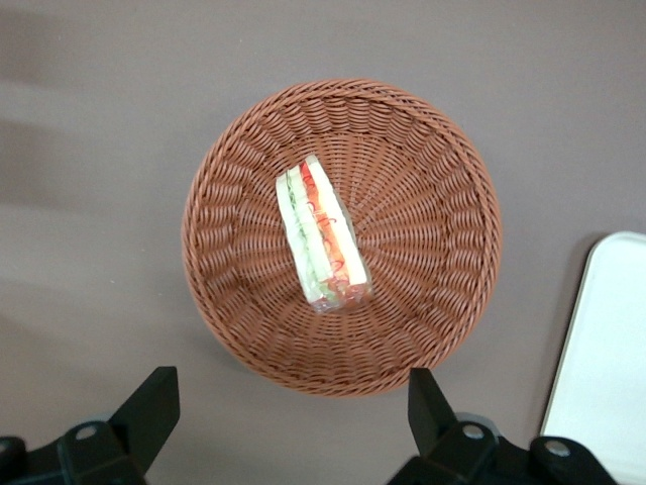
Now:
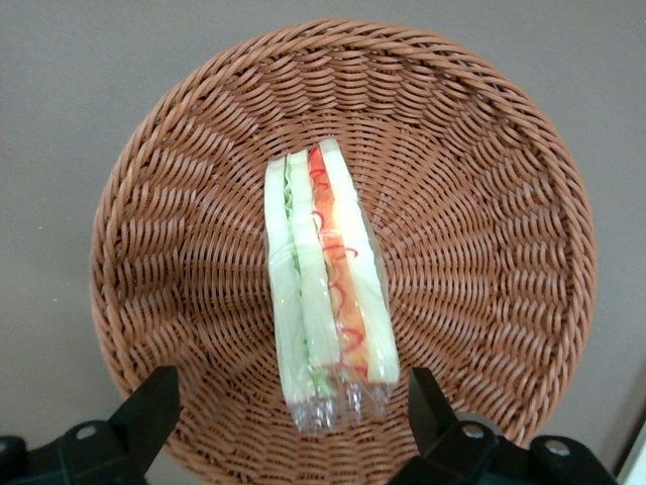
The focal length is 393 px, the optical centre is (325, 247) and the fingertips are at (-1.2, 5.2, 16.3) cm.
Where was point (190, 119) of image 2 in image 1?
[224, 163]
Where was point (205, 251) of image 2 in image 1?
[248, 243]
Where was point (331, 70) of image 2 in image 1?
[303, 112]
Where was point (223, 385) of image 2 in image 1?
[276, 328]
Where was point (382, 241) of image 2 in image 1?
[359, 213]
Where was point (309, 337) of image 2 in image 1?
[315, 269]
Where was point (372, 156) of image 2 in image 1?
[342, 159]
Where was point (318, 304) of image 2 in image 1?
[318, 252]
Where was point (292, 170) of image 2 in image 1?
[291, 180]
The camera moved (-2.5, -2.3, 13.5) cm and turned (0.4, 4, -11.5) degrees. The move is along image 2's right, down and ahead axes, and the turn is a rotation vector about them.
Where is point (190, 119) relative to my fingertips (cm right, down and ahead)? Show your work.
Match in image 1: (224, 163)
Lens distortion: small
With the camera's turn undone = (224, 163) rotated by (-0.4, -4, 11.5) degrees = (214, 143)
Disparity in x = 214 − 190 = 24 px
Pixels from centre = 214 − 325 = -111 px
Depth = (focal length × move right − pixels from centre × move ahead) ÷ disparity = (393 × (-2.5) − (-111) × 13.5) ÷ 24 = (-982.5 − (-1498.5)) ÷ 24 = 516 ÷ 24 = 21.5 cm
Right of the camera = (x − centre x) × depth ÷ focal length = (190 − 325) × 21.5 ÷ 393 = -7.4 cm
Down from the camera = (y − centre y) × depth ÷ focal length = (119 − 247) × 21.5 ÷ 393 = -7.0 cm
From the fingertips = (right, down, depth) − fingertips = (-7.4, -7.0, 21.5) − (-1.2, 5.2, 16.3) = (-6.2, -12.2, 5.2) cm
Between the fingers? no
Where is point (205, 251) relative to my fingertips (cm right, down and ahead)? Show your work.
Match in image 1: (248, 243)
Lens distortion: small
With the camera's turn undone = (248, 243) rotated by (-0.4, -4, 11.5) degrees = (221, 227)
Disparity in y = 227 − 251 = -24 px
Pixels from centre = 227 − 247 = -20 px
Depth = (focal length × move down − pixels from centre × move ahead) ÷ disparity = (393 × (-2.3) − (-20) × 13.5) ÷ (-24) = (-903.9 − (-270)) ÷ (-24) = -633.9 ÷ (-24) = 26.4 cm
Right of the camera = (x − centre x) × depth ÷ focal length = (205 − 325) × 26.4 ÷ 393 = -8.1 cm
Down from the camera = (y − centre y) × depth ÷ focal length = (251 − 247) × 26.4 ÷ 393 = 0.3 cm
From the fingertips = (right, down, depth) − fingertips = (-8.1, 0.3, 26.4) − (-1.2, 5.2, 16.3) = (-6.9, -4.9, 10.1) cm
Between the fingers? no
